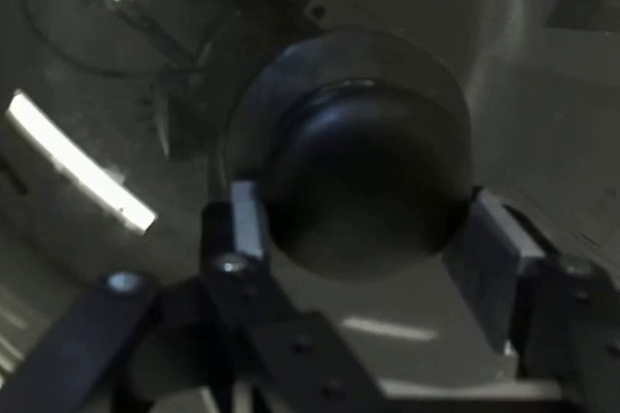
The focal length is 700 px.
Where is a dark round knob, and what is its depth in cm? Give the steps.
Position in the image: (364, 167)
Edge pixels: (264, 180), (471, 180)
Apparent span = 471 - 264 = 207 px
Physical span: about 4.5 cm
Depth = focal length * physical span / apparent span = 700 * 4.5 / 207 = 15.2 cm
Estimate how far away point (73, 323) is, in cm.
10.9
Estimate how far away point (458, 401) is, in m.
0.096
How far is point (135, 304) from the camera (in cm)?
11.3
